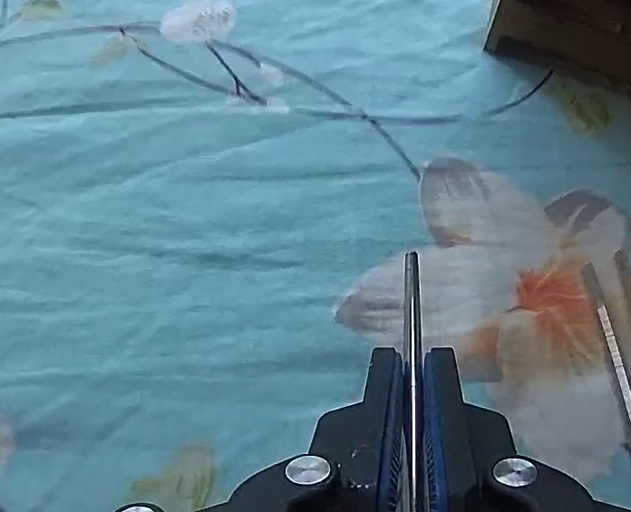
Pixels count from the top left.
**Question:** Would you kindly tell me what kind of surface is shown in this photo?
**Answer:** It is a light blue cloth printed with large pale flowers, leaves and thin stems.

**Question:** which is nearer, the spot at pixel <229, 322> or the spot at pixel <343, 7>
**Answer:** spot at pixel <229, 322>

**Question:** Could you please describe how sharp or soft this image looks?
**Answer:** Slightly soft.

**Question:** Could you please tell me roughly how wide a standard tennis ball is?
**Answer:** A standard tennis ball is about 6.7 centimetres in diameter.

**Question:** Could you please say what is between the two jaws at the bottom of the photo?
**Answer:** A thin, shiny metallic rod is between the two jaws.

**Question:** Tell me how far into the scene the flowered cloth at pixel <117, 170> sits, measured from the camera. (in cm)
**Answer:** 16.6

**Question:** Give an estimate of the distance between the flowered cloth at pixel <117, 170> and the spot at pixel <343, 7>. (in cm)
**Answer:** 12.0

